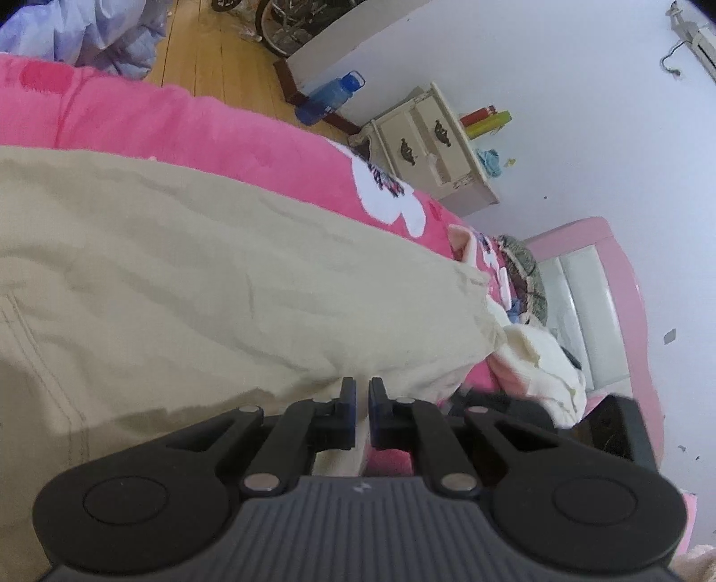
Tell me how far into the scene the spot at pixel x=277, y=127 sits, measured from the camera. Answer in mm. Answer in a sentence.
Relative to the camera, the spot at pixel x=277, y=127 sits at a depth of 245 mm.
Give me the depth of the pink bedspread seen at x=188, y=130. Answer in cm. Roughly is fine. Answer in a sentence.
Relative to the camera, the pink bedspread seen at x=188, y=130 sits at a depth of 17 cm.
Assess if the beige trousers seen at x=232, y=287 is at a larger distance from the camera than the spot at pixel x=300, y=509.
yes
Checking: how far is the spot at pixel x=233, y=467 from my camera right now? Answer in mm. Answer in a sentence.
The z-distance from the camera to the spot at pixel x=233, y=467 is 67 mm.
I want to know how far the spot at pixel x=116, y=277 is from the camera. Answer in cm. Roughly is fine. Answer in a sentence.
Seen from the camera, the spot at pixel x=116, y=277 lies at a depth of 11 cm.
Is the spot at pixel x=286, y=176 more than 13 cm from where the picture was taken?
yes
